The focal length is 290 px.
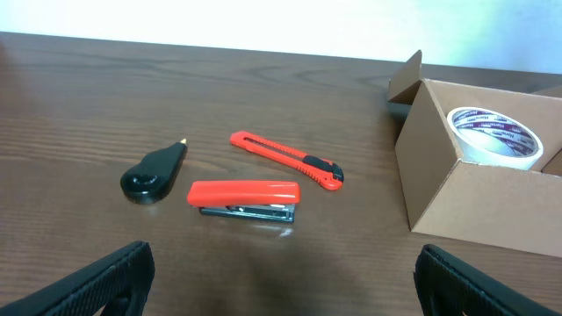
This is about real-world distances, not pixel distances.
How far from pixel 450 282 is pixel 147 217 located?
26.4 centimetres

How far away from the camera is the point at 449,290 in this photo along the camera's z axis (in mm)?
77

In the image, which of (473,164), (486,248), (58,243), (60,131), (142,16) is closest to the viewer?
(473,164)

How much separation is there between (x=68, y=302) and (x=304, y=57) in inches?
22.48

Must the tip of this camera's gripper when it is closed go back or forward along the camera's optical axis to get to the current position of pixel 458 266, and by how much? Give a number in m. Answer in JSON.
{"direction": "back", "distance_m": 0.018}

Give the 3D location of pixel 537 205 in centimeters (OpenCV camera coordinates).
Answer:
(20.6, 3.8, 22.9)

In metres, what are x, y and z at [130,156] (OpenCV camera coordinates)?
(-0.179, -0.002, 0.331)

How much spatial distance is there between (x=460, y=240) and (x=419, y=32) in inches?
17.65

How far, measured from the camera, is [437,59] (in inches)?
23.55

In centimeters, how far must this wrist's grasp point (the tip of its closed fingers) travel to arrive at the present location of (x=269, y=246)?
17.0

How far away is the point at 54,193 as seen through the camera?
0.284 m

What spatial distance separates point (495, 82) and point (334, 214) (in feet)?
1.643

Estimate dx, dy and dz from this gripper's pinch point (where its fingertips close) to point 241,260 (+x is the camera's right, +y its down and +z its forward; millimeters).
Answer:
(-35, 54, 151)

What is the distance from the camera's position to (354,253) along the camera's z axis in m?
0.259

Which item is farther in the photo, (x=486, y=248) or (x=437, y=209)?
(x=486, y=248)

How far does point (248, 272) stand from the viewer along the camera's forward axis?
0.239 metres

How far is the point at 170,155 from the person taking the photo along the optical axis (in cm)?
31.6

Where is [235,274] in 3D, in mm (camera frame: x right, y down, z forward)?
(-40, 96, 237)

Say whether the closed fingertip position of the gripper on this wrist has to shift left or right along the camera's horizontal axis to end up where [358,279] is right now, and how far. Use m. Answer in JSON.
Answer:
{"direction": "right", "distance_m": 0.065}

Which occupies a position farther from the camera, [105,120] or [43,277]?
[105,120]

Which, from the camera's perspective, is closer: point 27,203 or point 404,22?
point 27,203

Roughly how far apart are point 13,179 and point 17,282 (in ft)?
0.420

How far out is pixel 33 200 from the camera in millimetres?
276

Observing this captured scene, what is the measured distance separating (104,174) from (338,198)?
0.255m

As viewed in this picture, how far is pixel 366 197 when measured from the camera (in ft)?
1.016

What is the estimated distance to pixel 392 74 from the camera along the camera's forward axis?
548 mm

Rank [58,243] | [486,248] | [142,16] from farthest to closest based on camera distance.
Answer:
1. [142,16]
2. [486,248]
3. [58,243]
